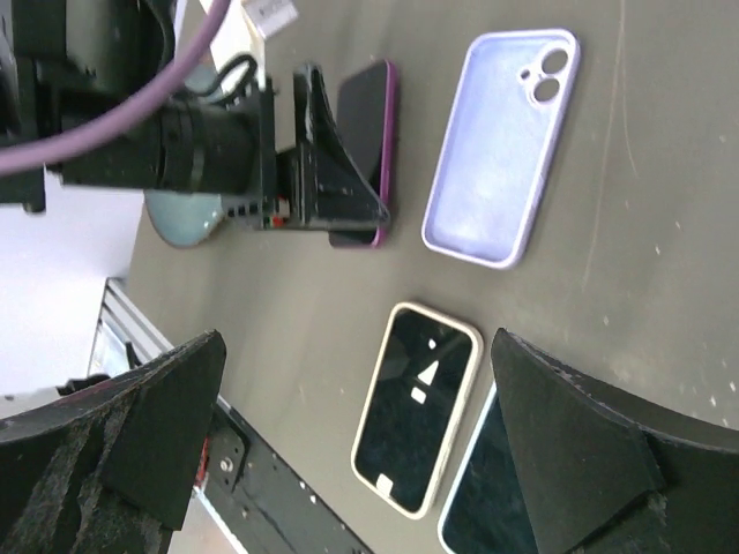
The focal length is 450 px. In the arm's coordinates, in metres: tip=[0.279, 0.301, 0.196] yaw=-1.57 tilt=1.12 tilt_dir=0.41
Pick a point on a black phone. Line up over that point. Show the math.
Black phone: pixel (430, 352)
Spot straight below the gripper: (540, 334)
Error right in the image ≈ -0.076 m
Error up in the image ≈ -0.013 m
Image right, in the arm's axes = (cos(yaw), sin(yaw)) = (cos(-1.57), sin(-1.57)) = (0.001, -1.000)
Image up, in the arm's axes = (-sin(yaw), cos(yaw)) = (1.000, 0.001)
Move = error right × image right + error up × image up = -0.076 × (0.001, -1.000) + (-0.013) × (1.000, 0.001) = (-0.013, 0.076) m
New position = tip + move = (0.279, 0.301) + (-0.013, 0.076) = (0.266, 0.377) m
Length of the move = √((-0.013)² + 0.076²) = 0.077 m
Lined up before the move (within 0.02 m)? 0.077 ≥ 0.02, so no
